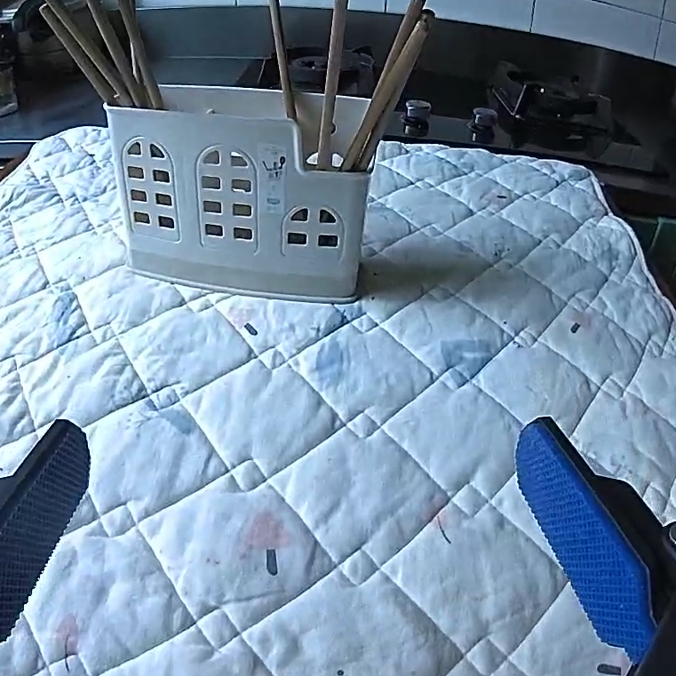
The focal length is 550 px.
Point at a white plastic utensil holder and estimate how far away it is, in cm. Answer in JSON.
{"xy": [228, 203], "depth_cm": 38.6}
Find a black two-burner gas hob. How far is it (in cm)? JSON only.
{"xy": [520, 111], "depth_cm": 86.5}
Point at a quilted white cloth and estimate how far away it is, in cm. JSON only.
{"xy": [302, 600], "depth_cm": 23.1}
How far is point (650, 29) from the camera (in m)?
0.993
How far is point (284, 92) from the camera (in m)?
0.390
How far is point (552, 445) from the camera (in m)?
0.095
